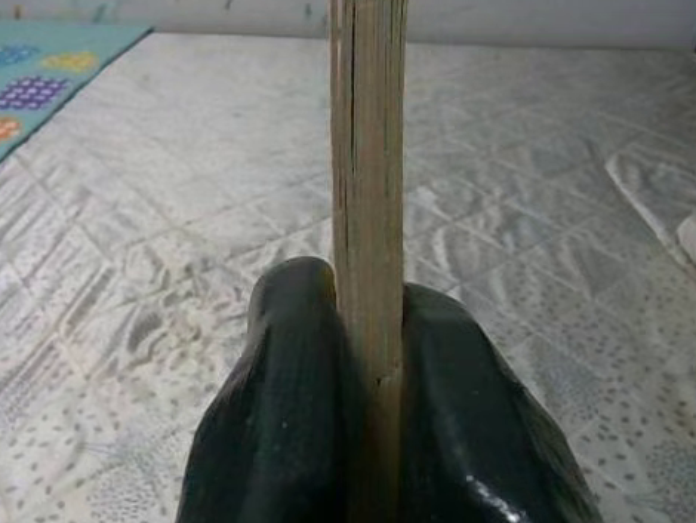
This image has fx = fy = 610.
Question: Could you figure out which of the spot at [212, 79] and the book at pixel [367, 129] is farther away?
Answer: the spot at [212, 79]

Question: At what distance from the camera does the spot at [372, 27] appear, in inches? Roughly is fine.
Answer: 3 inches

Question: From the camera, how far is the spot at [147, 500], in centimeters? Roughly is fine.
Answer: 46 centimeters

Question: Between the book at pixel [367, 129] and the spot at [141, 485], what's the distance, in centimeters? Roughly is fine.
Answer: 46 centimeters

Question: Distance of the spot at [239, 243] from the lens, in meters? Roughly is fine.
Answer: 0.73 meters

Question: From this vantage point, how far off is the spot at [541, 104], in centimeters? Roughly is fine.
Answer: 111 centimeters

